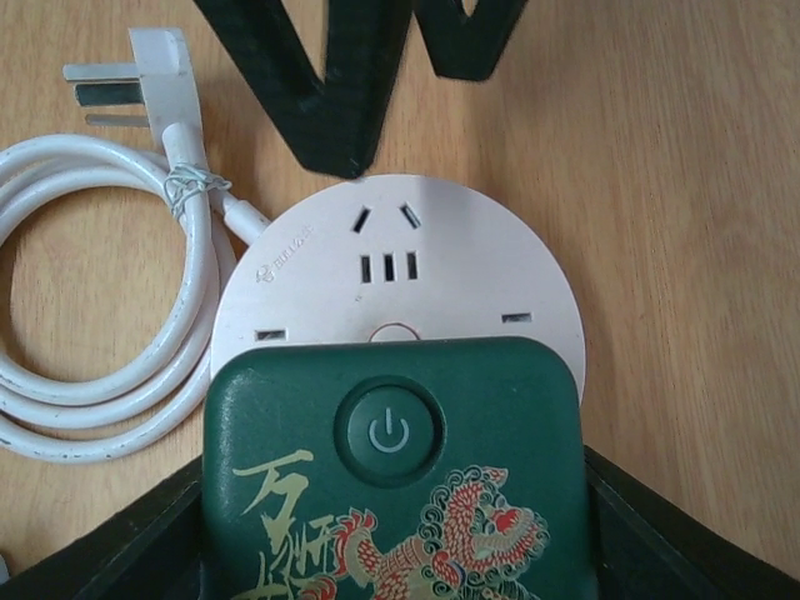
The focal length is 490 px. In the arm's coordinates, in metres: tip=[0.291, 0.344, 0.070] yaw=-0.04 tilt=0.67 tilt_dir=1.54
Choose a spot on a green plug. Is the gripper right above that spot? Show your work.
Green plug: pixel (394, 488)
Where the gripper would land: (399, 470)
Offset right in the picture ≈ 0.000 m
Offset up in the picture ≈ 0.001 m
Picture right, in the arm's axes = (cos(yaw), sin(yaw)) = (cos(-0.04), sin(-0.04)) = (0.999, -0.040)
Picture up, in the arm's axes = (-sin(yaw), cos(yaw)) = (0.040, 0.999)
Move = offset right · picture right + offset up · picture up = 0.000 · (0.999, -0.040) + 0.001 · (0.040, 0.999) = (0.000, 0.001) m
New position = tip + move = (0.291, 0.344) + (0.000, 0.001) = (0.291, 0.345) m
Length of the move = √(0.000² + 0.001²) = 0.001 m
Lined up (within 0.02 m)? 0.001 < 0.02, so yes
